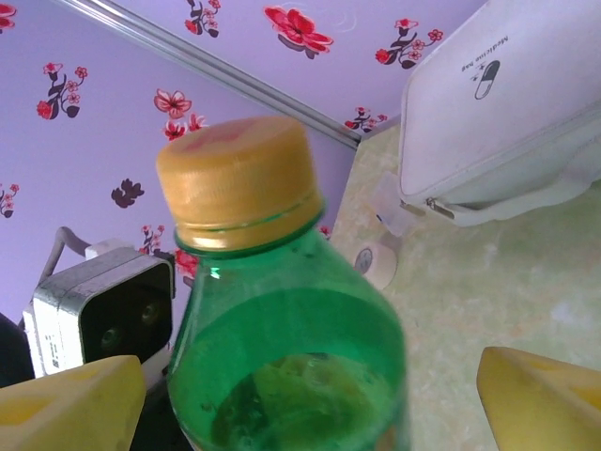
**Question:** Depth of point (387, 137) from the viewer? Use a full sentence.
**Answer:** Point (387, 137) has a depth from the camera of 69.2 centimeters.

**Question:** Camera-to-point (382, 227) range? Use a full sentence.
**Answer:** The distance from the camera to point (382, 227) is 59.8 centimeters.

**Question:** In this photo, does point (237, 108) lie less than 50 centimeters from the point the shot was taken from?
**Answer:** no

**Question:** Which lies at a shorter distance from the camera: point (30, 212) or point (581, 93)? Use a full sentence.
**Answer:** When point (30, 212) and point (581, 93) are compared by distance to the camera, the closer is point (581, 93).

**Question:** Camera-to-point (418, 315) range? Use a full sentence.
**Answer:** The estimated depth of point (418, 315) from the camera is 45.6 centimeters.

